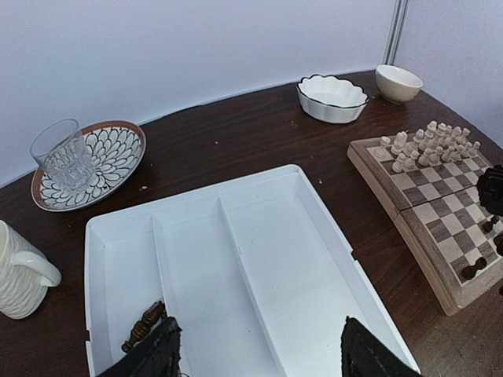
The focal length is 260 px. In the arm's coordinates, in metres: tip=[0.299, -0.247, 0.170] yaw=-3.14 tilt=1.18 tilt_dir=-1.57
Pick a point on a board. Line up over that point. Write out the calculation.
Board: pixel (432, 204)
Where the gripper would land: (258, 370)
Error right in the picture ≈ 0.233 m
Error up in the picture ≈ 0.179 m
Picture right, in the arm's axes = (cos(yaw), sin(yaw)) = (cos(-3.14), sin(-3.14)) = (-1.000, -0.002)
Picture up, in the arm's axes = (-sin(yaw), cos(yaw)) = (0.002, -1.000)
Move = error right * picture right + error up * picture up = 0.233 * (-1.000, -0.002) + 0.179 * (0.002, -1.000) = (-0.233, -0.179) m
Target = tip + move = (0.299, -0.247) + (-0.233, -0.179) = (0.066, -0.426) m
Distance to move = sqrt((-0.233)^2 + (-0.179)^2) = 0.294 m
Lined up before moving (within 0.02 m)? 0.294 >= 0.02, so no
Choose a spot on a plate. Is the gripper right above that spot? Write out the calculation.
Plate: pixel (115, 143)
Where the gripper would land: (258, 370)
Error right in the picture ≈ -0.251 m
Error up in the picture ≈ 0.316 m
Picture right, in the arm's axes = (cos(yaw), sin(yaw)) = (cos(-3.14), sin(-3.14)) = (-1.000, -0.002)
Picture up, in the arm's axes = (-sin(yaw), cos(yaw)) = (0.002, -1.000)
Move = error right * picture right + error up * picture up = -0.251 * (-1.000, -0.002) + 0.316 * (0.002, -1.000) = (0.252, -0.315) m
Target = tip + move = (0.299, -0.247) + (0.252, -0.315) = (0.551, -0.562) m
Distance to move = sqrt(0.252^2 + (-0.315)^2) = 0.403 m
Lined up (within 0.02 m)? 0.403 >= 0.02, so no
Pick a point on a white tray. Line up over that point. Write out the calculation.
White tray: pixel (247, 259)
Where the gripper would land: (258, 370)
Error right in the picture ≈ -0.014 m
Error up in the picture ≈ 0.117 m
Picture right, in the arm's axes = (cos(yaw), sin(yaw)) = (cos(-3.14), sin(-3.14)) = (-1.000, -0.002)
Picture up, in the arm's axes = (-sin(yaw), cos(yaw)) = (0.002, -1.000)
Move = error right * picture right + error up * picture up = -0.014 * (-1.000, -0.002) + 0.117 * (0.002, -1.000) = (0.014, -0.117) m
Target = tip + move = (0.299, -0.247) + (0.014, -0.117) = (0.313, -0.364) m
Distance to move = sqrt(0.014^2 + (-0.117)^2) = 0.118 m
Lined up before moving (within 0.02 m)? 0.118 >= 0.02, so no
